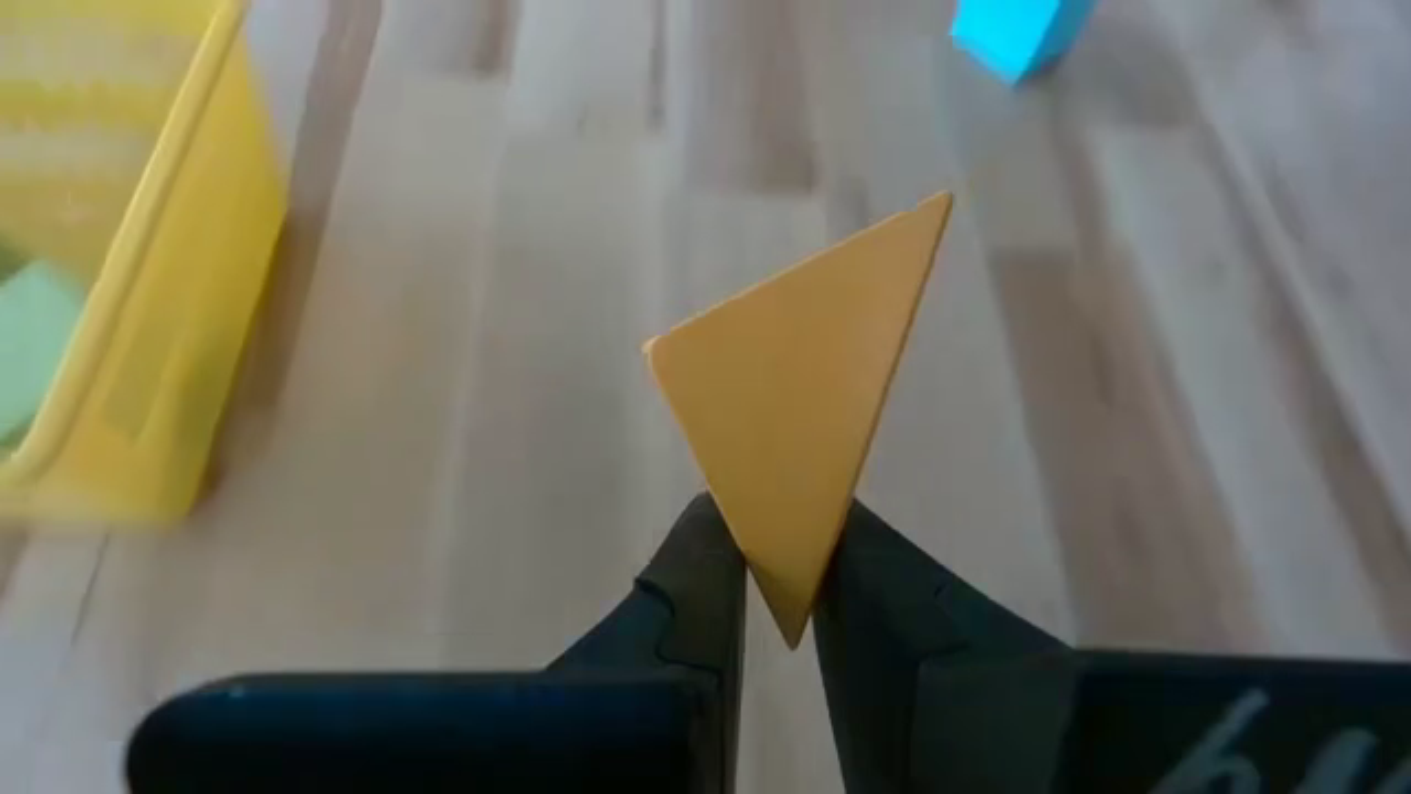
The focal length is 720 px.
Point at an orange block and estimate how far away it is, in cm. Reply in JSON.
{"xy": [777, 365], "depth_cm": 8.9}
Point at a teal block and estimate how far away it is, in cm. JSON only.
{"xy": [1017, 34], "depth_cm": 22.5}
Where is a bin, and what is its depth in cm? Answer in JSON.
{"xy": [144, 199], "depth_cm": 12.4}
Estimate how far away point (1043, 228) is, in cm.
20.7
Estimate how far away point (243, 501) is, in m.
0.158
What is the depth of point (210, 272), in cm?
14.7
